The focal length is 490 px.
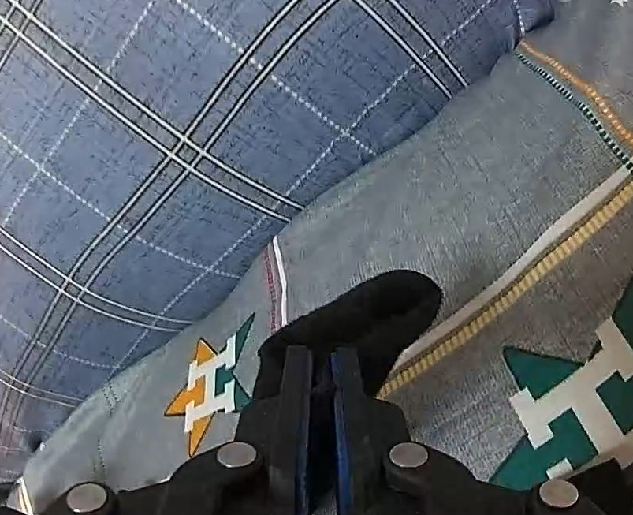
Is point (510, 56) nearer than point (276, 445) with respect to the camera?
No

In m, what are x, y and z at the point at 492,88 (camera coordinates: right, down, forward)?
(0.116, -0.109, 0.290)

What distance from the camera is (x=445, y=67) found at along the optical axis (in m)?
0.304

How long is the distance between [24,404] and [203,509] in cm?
49.1

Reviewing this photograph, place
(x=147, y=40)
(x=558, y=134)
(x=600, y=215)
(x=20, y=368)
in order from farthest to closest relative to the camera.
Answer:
(x=20, y=368) → (x=147, y=40) → (x=558, y=134) → (x=600, y=215)

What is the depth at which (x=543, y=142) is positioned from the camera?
9.19 inches

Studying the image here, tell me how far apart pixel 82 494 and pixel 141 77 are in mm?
276

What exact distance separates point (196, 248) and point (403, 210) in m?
0.163

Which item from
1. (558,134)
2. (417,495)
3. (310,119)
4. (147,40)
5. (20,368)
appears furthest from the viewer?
(20,368)

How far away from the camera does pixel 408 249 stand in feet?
0.888

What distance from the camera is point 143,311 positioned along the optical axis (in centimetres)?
39.3

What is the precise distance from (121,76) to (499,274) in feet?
0.838

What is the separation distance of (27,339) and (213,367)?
0.195 metres

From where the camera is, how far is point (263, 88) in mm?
294

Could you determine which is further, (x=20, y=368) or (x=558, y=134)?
(x=20, y=368)

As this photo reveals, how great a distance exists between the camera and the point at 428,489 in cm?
7.3

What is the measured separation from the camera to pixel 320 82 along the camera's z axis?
0.296m

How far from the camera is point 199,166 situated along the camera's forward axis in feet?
1.055

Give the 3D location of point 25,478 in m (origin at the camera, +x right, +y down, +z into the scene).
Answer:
(-0.366, 0.287, 0.490)

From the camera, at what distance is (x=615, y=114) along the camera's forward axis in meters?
0.206

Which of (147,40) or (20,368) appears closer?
(147,40)

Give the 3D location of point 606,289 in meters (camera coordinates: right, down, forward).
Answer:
(0.123, 0.015, 0.179)

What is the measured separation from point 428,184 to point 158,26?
195mm
